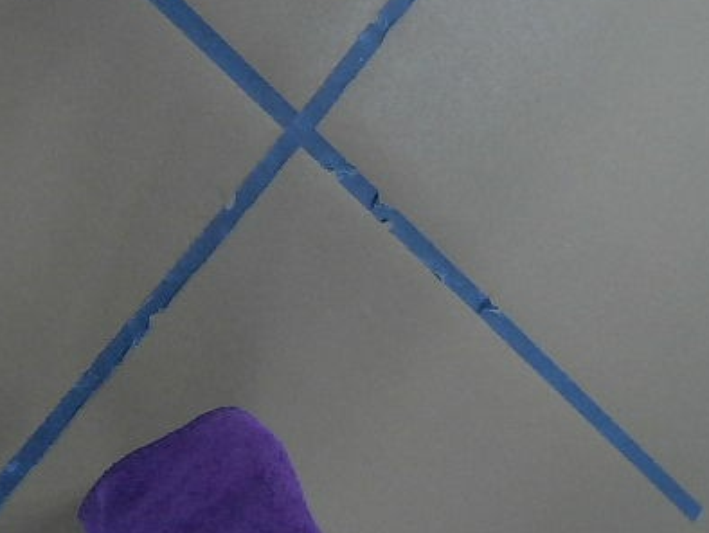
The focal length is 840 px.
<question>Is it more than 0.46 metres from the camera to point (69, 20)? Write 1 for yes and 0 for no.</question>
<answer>0</answer>
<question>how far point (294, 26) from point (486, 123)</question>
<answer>0.105 metres</answer>
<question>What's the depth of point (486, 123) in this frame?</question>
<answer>0.405 metres</answer>
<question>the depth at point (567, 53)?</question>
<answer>0.420 metres</answer>
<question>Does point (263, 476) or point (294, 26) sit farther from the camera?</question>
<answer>point (294, 26)</answer>
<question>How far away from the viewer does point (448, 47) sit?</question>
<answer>0.392 metres</answer>
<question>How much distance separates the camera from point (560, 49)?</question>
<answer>0.418 metres</answer>
